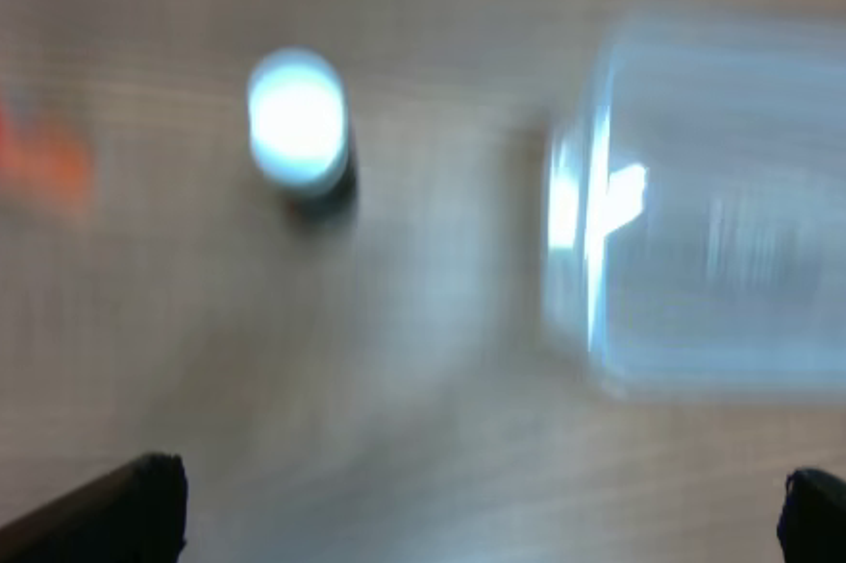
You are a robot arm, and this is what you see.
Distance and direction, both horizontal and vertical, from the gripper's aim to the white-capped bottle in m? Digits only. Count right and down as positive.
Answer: -0.054, -0.032
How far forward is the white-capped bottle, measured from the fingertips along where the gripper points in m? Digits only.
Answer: 0.116
